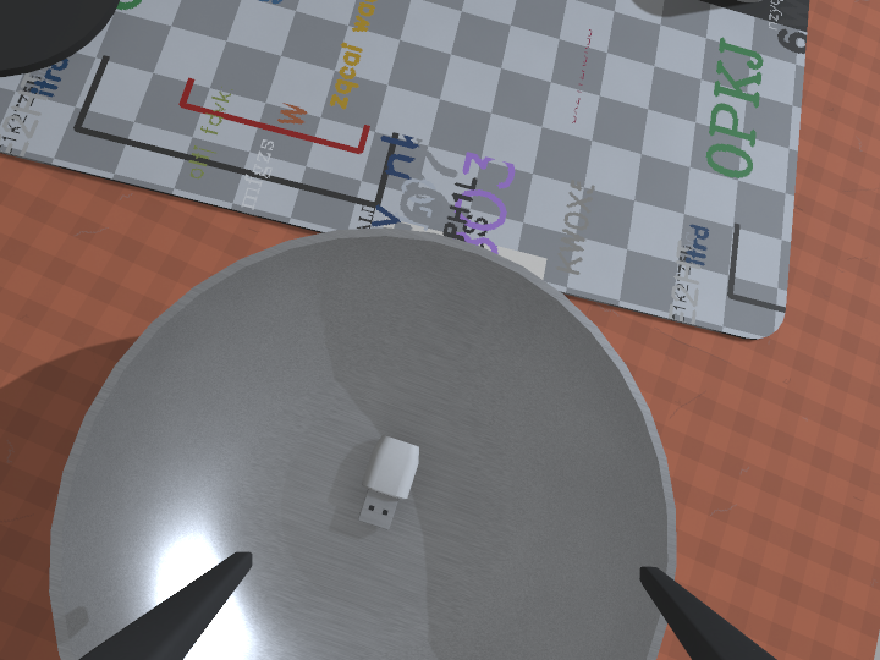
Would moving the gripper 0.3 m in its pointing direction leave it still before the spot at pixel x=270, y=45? No
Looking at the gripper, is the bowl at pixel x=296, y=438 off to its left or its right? left
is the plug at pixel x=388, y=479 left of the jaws Yes
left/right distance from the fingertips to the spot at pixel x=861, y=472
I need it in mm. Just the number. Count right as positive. 182
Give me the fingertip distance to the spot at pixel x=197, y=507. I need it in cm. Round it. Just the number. 10
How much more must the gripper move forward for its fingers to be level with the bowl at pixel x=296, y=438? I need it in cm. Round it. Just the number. 8
